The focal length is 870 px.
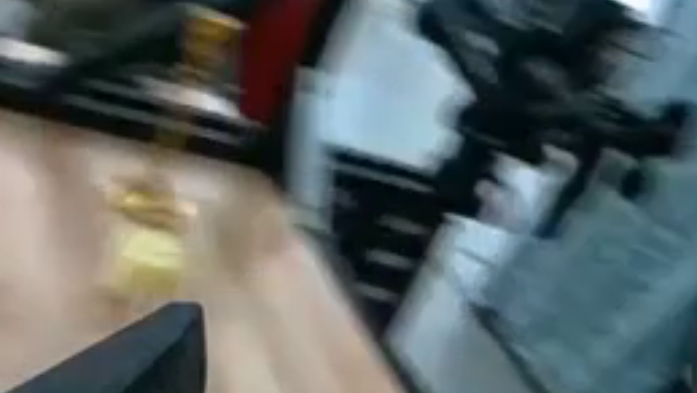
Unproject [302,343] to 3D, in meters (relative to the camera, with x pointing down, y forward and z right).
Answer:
(0.107, 0.638, -0.033)

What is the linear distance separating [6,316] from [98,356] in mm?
475

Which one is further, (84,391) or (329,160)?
(329,160)

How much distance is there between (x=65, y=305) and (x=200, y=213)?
212 mm

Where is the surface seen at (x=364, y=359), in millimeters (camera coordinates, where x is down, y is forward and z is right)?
(122, 654, 12)

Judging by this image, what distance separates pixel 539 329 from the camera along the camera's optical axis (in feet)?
8.735

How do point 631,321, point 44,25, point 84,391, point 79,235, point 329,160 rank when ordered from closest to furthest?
point 84,391, point 79,235, point 44,25, point 329,160, point 631,321

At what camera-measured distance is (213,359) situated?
0.573 metres

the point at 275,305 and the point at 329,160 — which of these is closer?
the point at 275,305

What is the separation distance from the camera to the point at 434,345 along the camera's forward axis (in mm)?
2525

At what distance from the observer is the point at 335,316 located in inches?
27.46

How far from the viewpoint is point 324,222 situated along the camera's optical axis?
2.859 feet

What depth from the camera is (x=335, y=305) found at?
0.712 m

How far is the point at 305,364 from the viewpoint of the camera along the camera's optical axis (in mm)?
613

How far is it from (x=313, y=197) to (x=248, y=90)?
12.7 cm

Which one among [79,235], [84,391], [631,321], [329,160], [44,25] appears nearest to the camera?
[84,391]

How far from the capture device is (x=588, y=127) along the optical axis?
788 millimetres

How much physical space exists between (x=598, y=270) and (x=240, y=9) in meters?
1.907

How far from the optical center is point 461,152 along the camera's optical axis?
972 mm

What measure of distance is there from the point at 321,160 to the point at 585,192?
26.5cm

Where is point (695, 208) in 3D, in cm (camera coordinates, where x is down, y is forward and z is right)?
(3.2, 230.1, 92.8)

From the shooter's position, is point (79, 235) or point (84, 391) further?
point (79, 235)

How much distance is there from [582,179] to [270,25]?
13.35 inches
